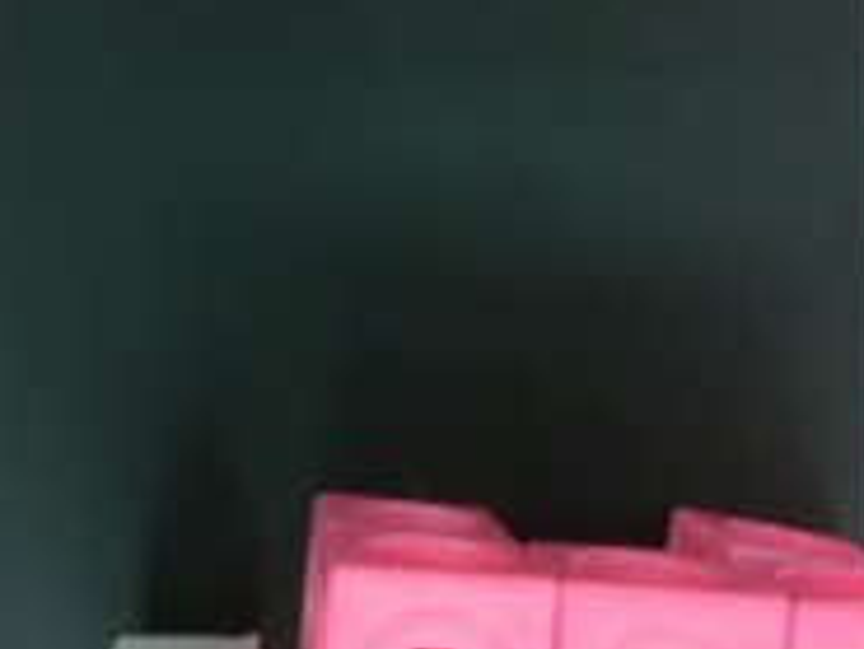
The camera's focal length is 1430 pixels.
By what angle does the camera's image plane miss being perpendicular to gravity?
7°
